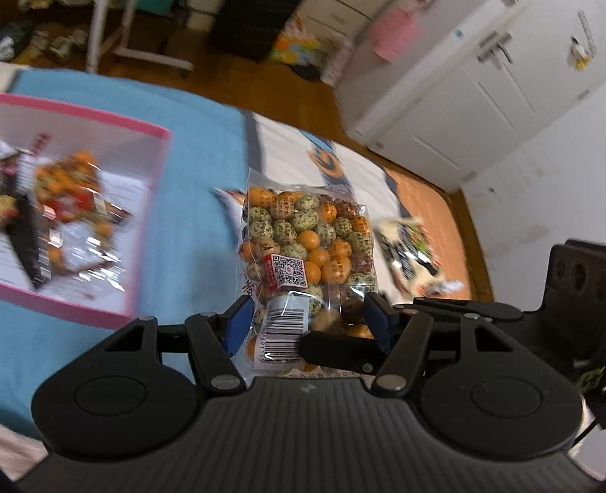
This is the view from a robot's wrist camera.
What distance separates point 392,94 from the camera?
121.0 cm.

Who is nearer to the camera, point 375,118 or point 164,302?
Point 164,302.

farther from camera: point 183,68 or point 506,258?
Point 506,258.

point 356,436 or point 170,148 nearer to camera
Point 356,436.

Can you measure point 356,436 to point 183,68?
133.9 cm.

